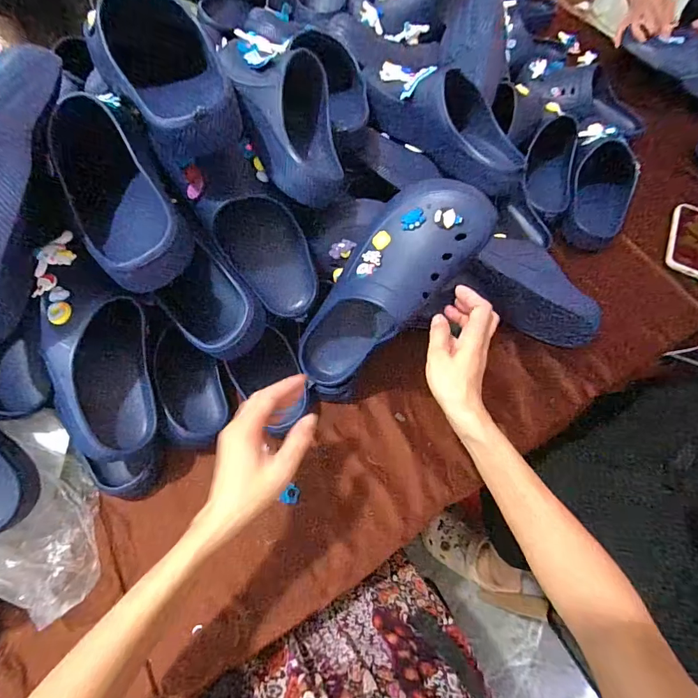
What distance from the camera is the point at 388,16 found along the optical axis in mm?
865

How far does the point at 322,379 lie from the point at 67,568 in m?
0.353

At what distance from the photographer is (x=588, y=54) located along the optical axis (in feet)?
3.658

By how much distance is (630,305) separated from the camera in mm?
717

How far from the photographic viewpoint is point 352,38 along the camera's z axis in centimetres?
69.6

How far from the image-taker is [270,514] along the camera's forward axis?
1.677 ft

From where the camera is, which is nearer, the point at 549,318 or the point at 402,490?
the point at 402,490

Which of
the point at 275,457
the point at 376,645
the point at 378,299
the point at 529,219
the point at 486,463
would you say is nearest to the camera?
the point at 275,457

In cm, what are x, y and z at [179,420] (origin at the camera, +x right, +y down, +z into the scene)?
(-21.7, 9.2, 52.4)

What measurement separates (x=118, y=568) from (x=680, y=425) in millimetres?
903

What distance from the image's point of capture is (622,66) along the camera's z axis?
1118 millimetres

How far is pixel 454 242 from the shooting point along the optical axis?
452 mm

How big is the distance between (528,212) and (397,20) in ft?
1.599

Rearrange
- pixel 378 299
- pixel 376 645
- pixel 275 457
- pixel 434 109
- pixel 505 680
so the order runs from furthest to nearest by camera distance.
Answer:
pixel 505 680
pixel 434 109
pixel 376 645
pixel 378 299
pixel 275 457

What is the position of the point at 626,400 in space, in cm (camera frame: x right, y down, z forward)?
(52.0, 9.8, 79.2)

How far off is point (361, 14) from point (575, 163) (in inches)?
20.26

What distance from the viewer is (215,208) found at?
0.458 m

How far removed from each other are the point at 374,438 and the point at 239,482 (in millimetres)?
256

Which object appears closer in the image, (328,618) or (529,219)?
(328,618)

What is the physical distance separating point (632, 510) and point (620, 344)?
0.909 ft

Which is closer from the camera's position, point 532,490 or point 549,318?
point 532,490

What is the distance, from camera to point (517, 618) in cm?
102.1

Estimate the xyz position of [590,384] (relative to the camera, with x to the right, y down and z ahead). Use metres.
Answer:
(0.365, 0.055, 0.638)
